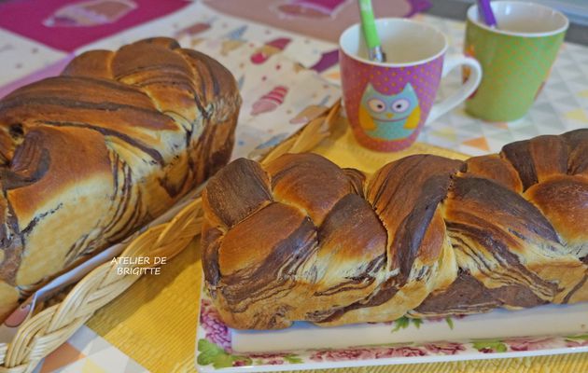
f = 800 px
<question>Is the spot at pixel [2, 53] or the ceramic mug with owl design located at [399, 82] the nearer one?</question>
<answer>the ceramic mug with owl design located at [399, 82]</answer>
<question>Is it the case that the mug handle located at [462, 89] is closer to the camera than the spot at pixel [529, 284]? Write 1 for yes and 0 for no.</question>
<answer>0</answer>
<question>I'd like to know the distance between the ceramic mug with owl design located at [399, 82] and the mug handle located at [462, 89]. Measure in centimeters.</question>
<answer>8.0 centimetres</answer>
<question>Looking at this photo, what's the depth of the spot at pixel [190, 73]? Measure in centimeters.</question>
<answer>56.8 centimetres</answer>
